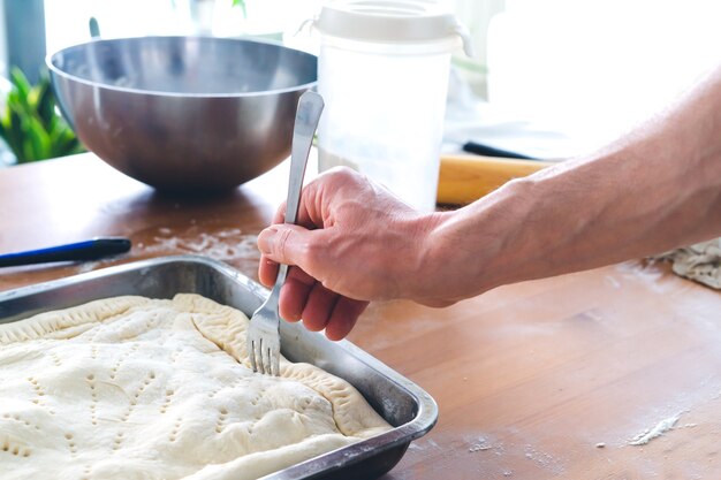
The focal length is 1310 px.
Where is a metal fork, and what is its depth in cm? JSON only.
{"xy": [268, 310], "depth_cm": 98.9}
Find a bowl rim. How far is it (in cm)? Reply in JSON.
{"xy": [179, 94], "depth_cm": 120.5}
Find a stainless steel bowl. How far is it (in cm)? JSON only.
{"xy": [183, 106], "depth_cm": 120.8}
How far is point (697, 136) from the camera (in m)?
0.877
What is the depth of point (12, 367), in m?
0.955
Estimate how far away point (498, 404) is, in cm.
98.8
